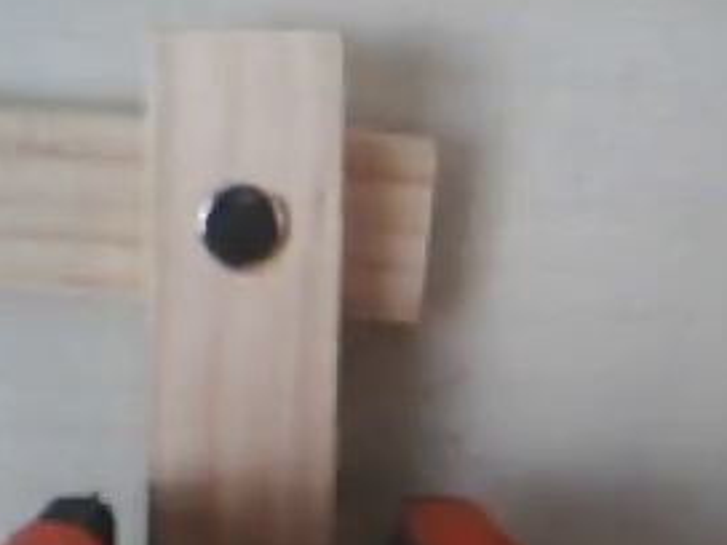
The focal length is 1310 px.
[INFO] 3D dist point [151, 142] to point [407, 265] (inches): 1.0
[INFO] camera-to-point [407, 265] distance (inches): 4.8
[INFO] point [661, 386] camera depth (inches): 5.4
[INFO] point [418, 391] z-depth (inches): 5.3
